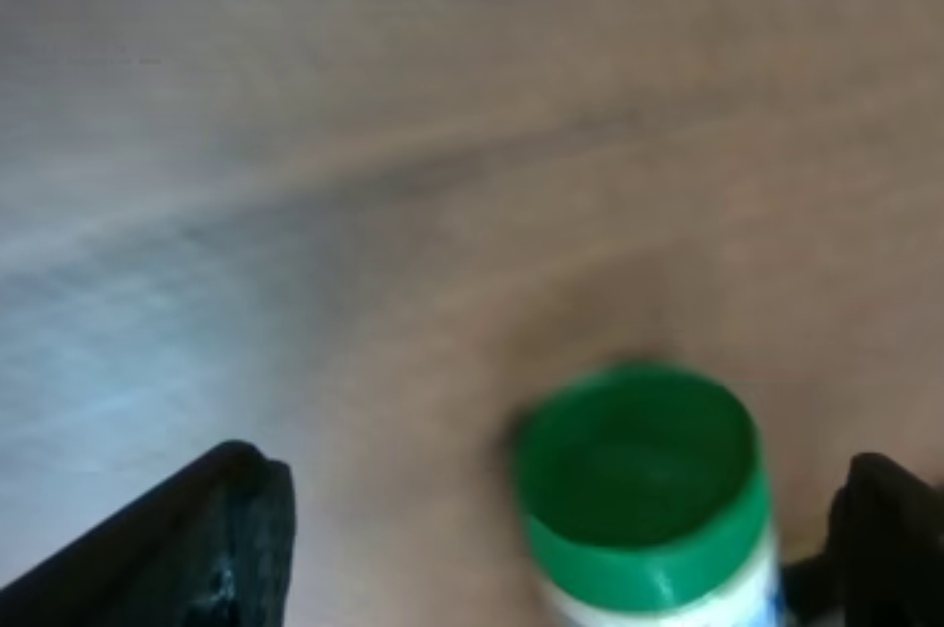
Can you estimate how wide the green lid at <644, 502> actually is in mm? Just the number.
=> 62
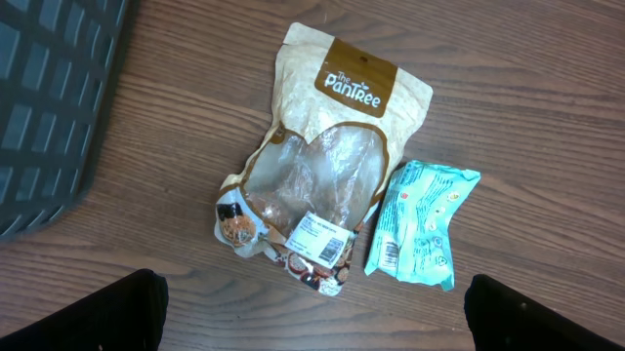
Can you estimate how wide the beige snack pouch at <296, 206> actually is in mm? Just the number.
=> 119
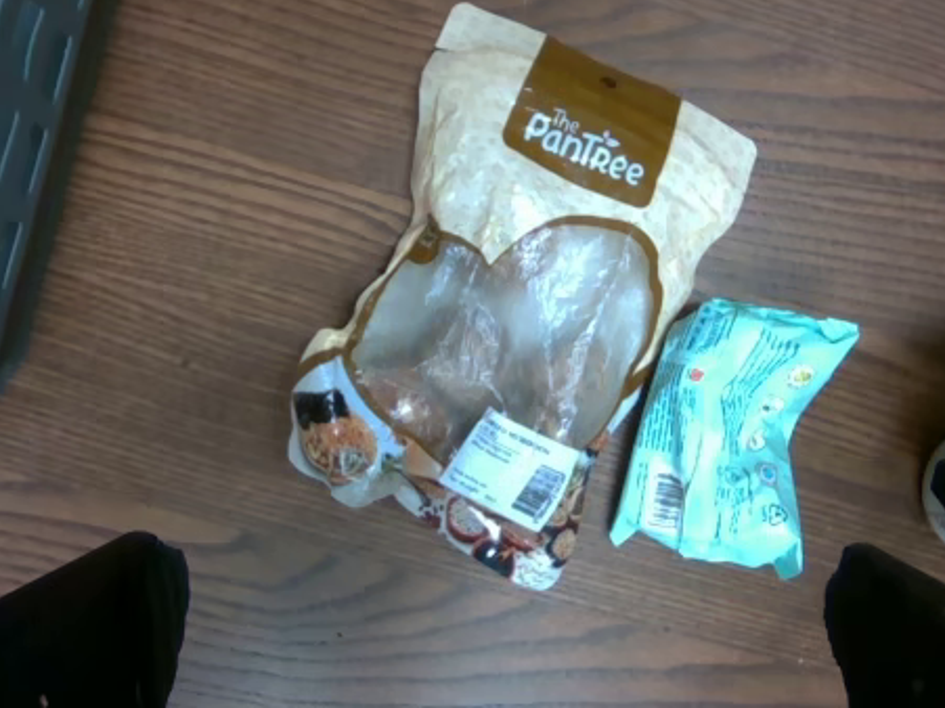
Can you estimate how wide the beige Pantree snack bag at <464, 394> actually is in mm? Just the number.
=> 119
